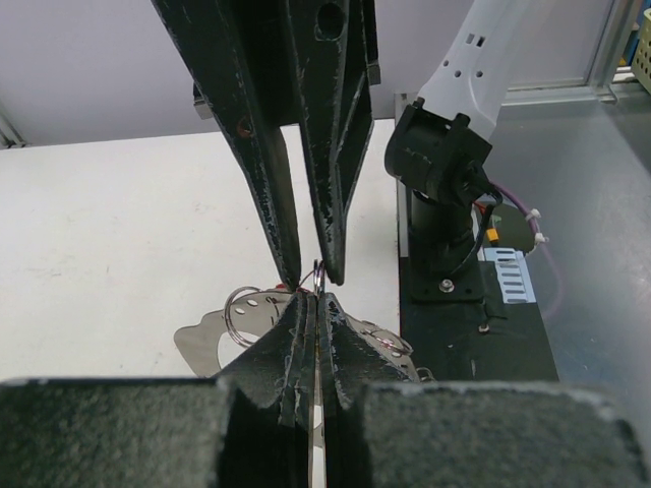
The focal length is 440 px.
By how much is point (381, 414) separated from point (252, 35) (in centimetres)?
11.6

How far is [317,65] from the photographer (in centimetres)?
12.0

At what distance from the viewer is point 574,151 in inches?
23.10

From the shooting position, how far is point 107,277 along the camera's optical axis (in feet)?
1.87

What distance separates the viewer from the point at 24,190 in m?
0.74

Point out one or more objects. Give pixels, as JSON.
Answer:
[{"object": "keyring", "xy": [318, 271]}]

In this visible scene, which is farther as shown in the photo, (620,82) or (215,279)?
(620,82)

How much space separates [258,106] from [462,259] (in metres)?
0.38

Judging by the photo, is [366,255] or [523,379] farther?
[366,255]

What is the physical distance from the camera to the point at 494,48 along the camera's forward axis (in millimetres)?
362

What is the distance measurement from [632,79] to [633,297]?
0.43m

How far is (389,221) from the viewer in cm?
54.8

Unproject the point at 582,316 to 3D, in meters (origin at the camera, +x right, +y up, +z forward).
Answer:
(0.245, -0.070, 0.419)

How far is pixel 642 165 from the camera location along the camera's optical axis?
553mm

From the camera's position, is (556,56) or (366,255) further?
(556,56)

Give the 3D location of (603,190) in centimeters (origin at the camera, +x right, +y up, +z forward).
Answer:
(33.7, 6.5, 53.3)

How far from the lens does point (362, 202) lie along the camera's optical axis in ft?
1.90

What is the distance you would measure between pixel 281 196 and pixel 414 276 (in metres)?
0.35
